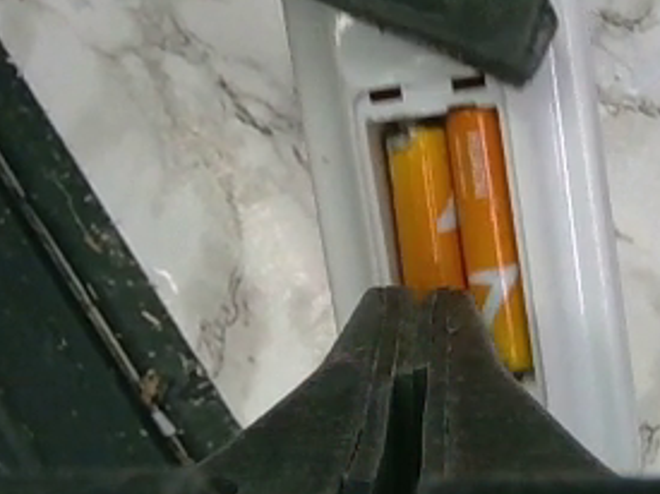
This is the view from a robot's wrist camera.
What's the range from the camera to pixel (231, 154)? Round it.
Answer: 37 cm, roughly.
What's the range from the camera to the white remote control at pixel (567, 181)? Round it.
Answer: 14 cm, roughly.
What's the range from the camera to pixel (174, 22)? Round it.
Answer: 38 cm, roughly.
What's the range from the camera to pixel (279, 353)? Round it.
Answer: 36 cm, roughly.
